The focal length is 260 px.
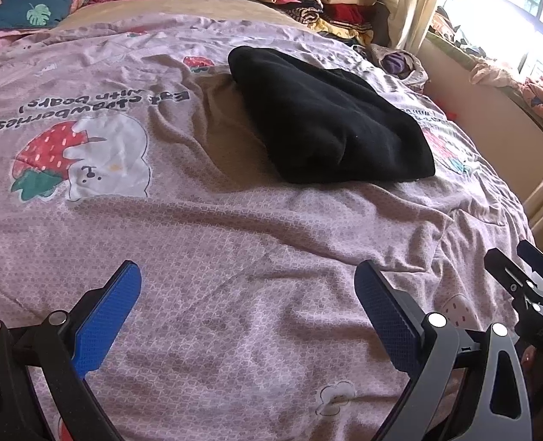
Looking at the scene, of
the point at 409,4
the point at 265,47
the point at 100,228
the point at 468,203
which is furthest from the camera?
the point at 409,4

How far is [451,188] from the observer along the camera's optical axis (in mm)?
287

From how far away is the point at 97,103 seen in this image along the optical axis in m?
0.25

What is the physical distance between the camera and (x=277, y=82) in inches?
9.65

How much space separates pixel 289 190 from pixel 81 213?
0.547 ft

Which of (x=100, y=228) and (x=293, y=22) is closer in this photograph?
(x=100, y=228)

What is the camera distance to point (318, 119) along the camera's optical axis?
20.7 centimetres

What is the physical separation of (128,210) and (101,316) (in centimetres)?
11.3

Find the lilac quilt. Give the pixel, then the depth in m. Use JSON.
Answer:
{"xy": [203, 245], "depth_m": 0.170}

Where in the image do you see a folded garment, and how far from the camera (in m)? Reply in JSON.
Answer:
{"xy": [328, 120], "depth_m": 0.209}

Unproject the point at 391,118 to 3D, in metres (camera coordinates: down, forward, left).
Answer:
(-0.116, 0.272, -0.145)

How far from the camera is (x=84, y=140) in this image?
209 millimetres

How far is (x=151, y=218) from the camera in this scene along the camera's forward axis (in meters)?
0.17

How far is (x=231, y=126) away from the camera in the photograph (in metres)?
0.27

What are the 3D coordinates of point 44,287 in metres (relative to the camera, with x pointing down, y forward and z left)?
(0.048, 0.116, 0.140)

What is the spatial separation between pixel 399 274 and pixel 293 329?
0.338ft

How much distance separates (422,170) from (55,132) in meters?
0.41

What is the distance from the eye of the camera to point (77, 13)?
665mm

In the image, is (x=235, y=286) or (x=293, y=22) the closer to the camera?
(x=235, y=286)
